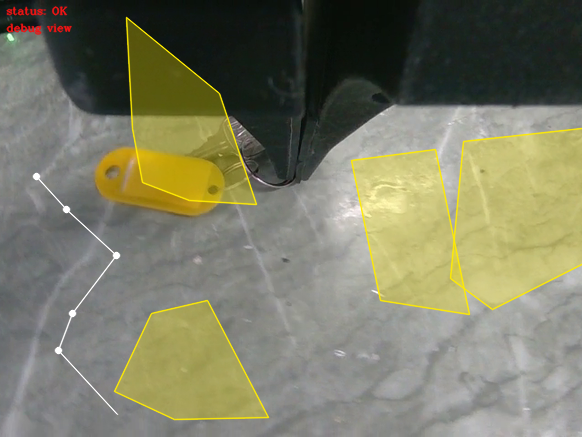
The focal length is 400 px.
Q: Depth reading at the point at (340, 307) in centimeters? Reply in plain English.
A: Somewhere near 13.3cm.
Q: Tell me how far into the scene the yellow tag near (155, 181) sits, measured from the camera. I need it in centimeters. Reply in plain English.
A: Roughly 13.8cm.
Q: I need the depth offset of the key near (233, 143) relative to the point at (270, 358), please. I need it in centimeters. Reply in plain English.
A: Depth difference is 2.9cm.
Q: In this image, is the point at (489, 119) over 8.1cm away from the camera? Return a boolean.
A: True
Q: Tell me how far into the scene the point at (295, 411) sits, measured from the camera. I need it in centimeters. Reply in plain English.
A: 11.9cm.
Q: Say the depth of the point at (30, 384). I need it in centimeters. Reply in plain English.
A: 11.6cm from the camera.
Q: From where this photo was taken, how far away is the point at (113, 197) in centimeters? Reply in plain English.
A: It's about 13.7cm away.
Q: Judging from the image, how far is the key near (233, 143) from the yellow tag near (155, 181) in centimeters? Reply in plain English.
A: About 3.4cm, straight-line.
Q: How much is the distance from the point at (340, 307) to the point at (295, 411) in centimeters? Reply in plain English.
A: It comes to 3.6cm.
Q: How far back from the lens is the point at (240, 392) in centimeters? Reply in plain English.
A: The point at (240, 392) sits about 12.0cm away.
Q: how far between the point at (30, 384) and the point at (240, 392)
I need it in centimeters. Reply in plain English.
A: It comes to 6.4cm.
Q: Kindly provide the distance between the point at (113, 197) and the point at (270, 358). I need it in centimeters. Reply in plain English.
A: Just about 7.8cm.
